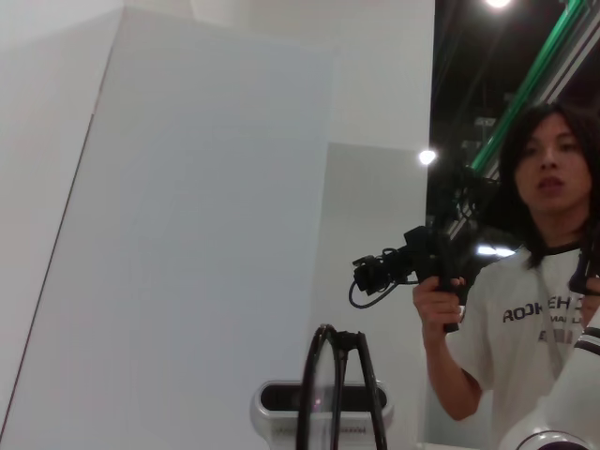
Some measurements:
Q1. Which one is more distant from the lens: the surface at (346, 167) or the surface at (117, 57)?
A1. the surface at (346, 167)

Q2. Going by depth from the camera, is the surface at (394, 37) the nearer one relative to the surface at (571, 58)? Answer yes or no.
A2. yes

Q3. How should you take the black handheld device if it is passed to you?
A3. Close gently around its solid handle, keeping clear of the looped cable and the fingers holding it.

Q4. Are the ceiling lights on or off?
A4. The ceiling lights are on.

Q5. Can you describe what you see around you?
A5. Plain white panels fill most of the view, with a dark ceiling and a green beam at the upper right. A person with long dark hair and a white printed T-shirt stands on the right, holding a black device with a cable. At the bottom are a rounded white device with a dark front, some thin black curved parts, and part of a white machine in the corner.

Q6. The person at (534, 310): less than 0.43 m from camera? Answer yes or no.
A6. no

